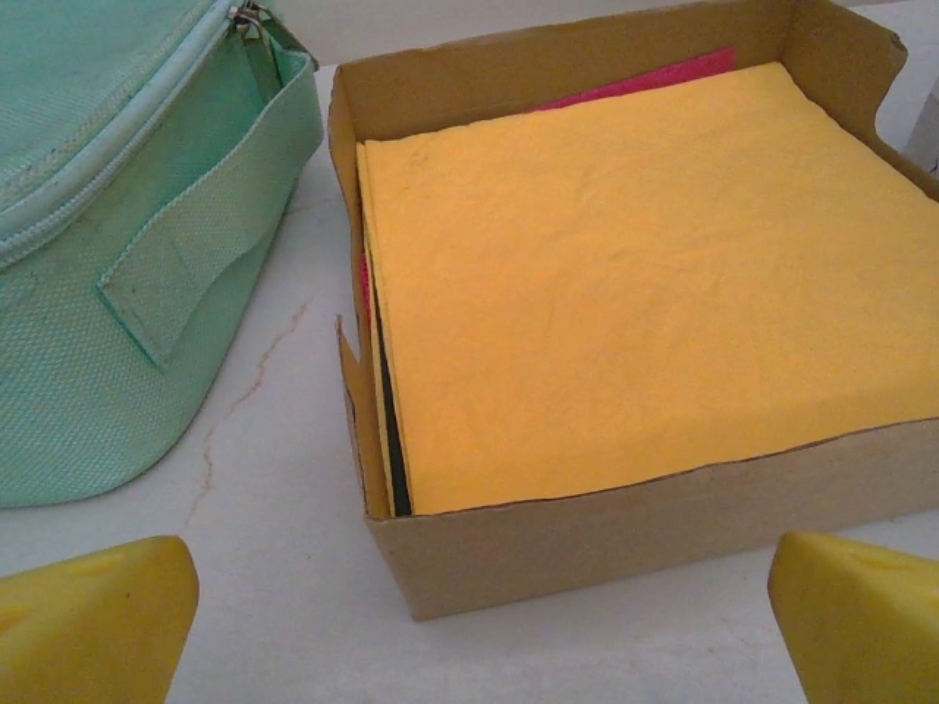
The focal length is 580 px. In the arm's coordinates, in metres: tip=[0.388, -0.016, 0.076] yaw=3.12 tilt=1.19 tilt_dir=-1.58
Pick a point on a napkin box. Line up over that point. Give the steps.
Napkin box: at (616, 521)
Where the gripper would land: (495, 667)
Error right in the picture ~ 0.027 m
Error up in the picture ~ 0.016 m
Picture right, in the arm's axes = (cos(yaw), sin(yaw)) = (cos(3.12), sin(3.12)) = (-1.000, 0.022)
Picture up, in the arm's axes = (-sin(yaw), cos(yaw)) = (-0.022, -1.000)
Move = error right * picture right + error up * picture up = 0.027 * (-1.000, 0.022) + 0.016 * (-0.022, -1.000) = (-0.027, -0.015) m
Goal = tip + move = (0.388, -0.016) + (-0.027, -0.015) = (0.361, -0.031) m
Distance to move = sqrt((-0.027)**2 + (-0.015)**2) = 0.031 m
Lined up before moving (within 0.02 m)? 0.031 >= 0.02, so no
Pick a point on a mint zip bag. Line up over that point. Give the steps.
Mint zip bag: at (101, 251)
Where the gripper would land: (495, 667)
Error right in the picture ~ -0.097 m
Error up in the picture ~ 0.083 m
Picture right, in the arm's axes = (cos(yaw), sin(yaw)) = (cos(3.12), sin(3.12)) = (-1.000, 0.022)
Picture up, in the arm's axes = (-sin(yaw), cos(yaw)) = (-0.022, -1.000)
Move = error right * picture right + error up * picture up = -0.097 * (-1.000, 0.022) + 0.083 * (-0.022, -1.000) = (0.095, -0.085) m
Goal = tip + move = (0.388, -0.016) + (0.095, -0.085) = (0.483, -0.101) m
Distance to move = sqrt(0.095**2 + (-0.085)**2) = 0.127 m
Lined up before moving (within 0.02 m)? 0.127 >= 0.02, so no
